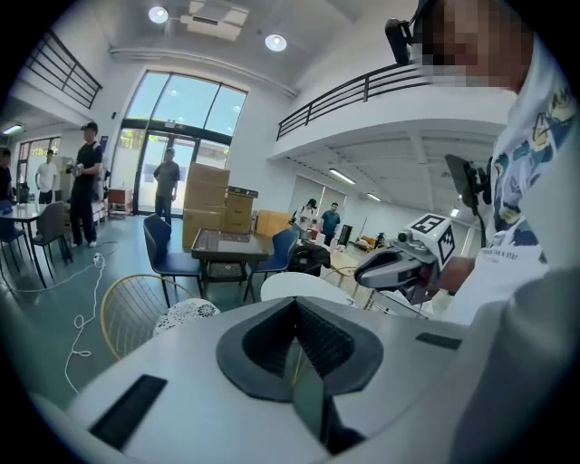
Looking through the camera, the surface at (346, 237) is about 585.3 cm away.
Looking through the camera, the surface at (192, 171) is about 213.0 cm away.
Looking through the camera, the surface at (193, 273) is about 97.6 cm away.
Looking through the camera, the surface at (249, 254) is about 110.4 cm away.
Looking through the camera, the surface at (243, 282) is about 172.7 cm away.
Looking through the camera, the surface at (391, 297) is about 115.0 cm away.
